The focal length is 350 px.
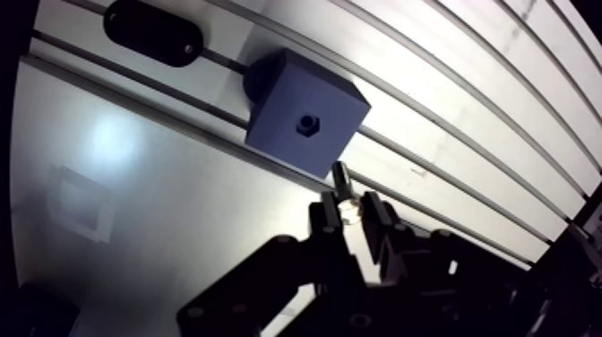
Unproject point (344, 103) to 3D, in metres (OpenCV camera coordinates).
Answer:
(0.043, -0.053, 0.258)

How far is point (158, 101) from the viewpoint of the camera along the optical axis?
1.063 ft

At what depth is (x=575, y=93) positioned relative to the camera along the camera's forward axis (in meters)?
0.319

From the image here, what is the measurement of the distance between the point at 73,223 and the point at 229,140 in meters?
0.243

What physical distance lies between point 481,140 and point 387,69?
14.7 cm

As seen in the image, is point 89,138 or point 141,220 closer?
point 89,138

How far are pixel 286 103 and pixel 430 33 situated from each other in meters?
0.167

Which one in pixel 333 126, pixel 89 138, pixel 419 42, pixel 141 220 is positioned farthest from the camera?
pixel 141 220

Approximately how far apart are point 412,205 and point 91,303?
507 mm

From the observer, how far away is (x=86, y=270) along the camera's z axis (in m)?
0.425

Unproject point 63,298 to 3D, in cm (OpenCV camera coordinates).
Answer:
(-38.2, 21.5, 46.3)

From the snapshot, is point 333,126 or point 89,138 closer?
point 333,126

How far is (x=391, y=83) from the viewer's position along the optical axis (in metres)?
0.320

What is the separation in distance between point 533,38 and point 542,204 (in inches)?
9.82

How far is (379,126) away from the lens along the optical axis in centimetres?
34.3

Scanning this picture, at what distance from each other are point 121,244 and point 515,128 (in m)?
0.517

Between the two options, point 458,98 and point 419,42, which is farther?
point 458,98

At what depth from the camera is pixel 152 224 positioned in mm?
384

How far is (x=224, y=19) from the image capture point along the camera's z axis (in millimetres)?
287

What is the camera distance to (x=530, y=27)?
0.284 metres

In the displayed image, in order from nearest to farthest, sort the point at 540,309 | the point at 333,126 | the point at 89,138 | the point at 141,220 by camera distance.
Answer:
the point at 540,309, the point at 333,126, the point at 89,138, the point at 141,220

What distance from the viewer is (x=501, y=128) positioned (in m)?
0.345

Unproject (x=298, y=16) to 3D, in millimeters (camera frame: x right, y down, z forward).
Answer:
(10, -140, 287)
